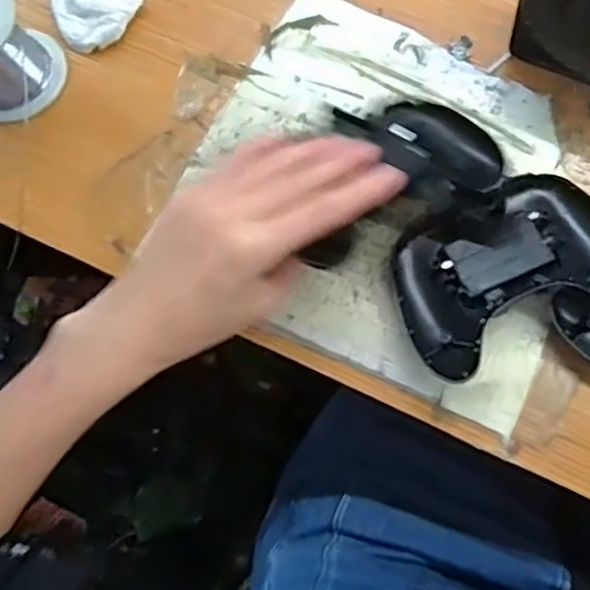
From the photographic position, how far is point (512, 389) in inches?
14.25

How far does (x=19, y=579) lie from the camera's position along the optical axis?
0.40 m

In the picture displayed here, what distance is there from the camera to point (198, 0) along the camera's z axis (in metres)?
0.44

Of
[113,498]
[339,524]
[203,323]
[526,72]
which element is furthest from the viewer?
[113,498]

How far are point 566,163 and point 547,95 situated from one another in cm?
4.7

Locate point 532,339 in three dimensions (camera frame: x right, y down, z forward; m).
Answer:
(0.131, 0.024, 0.366)

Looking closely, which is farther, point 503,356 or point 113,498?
point 113,498

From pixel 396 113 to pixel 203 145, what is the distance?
0.387ft

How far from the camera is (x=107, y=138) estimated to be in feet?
1.41

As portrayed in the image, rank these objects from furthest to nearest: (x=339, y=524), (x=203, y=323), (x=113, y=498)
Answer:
1. (x=113, y=498)
2. (x=339, y=524)
3. (x=203, y=323)

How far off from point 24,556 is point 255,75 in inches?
11.19

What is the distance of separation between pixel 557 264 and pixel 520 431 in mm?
90

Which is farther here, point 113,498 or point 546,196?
point 113,498

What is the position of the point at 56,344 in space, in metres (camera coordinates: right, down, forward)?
(-0.107, 0.020, 0.356)

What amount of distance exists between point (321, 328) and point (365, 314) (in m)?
0.03

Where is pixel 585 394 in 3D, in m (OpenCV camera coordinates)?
(0.157, 0.053, 0.357)

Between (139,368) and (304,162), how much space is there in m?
0.12

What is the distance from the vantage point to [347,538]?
454 mm

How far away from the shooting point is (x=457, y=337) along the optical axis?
0.35 meters

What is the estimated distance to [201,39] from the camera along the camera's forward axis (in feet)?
1.43

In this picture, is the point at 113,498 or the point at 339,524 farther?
the point at 113,498

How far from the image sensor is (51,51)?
1.449 feet

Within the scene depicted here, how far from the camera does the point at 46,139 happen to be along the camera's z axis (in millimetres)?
440
